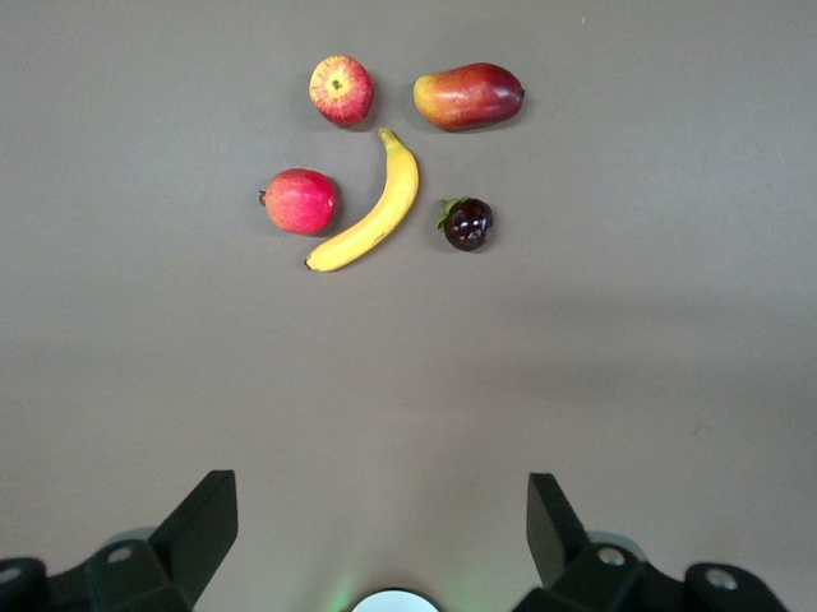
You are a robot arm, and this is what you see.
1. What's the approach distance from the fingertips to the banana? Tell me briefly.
Estimated 43.3 centimeters.
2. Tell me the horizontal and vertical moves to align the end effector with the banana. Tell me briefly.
Move the gripper 5.8 centimeters left and 10.7 centimeters up.
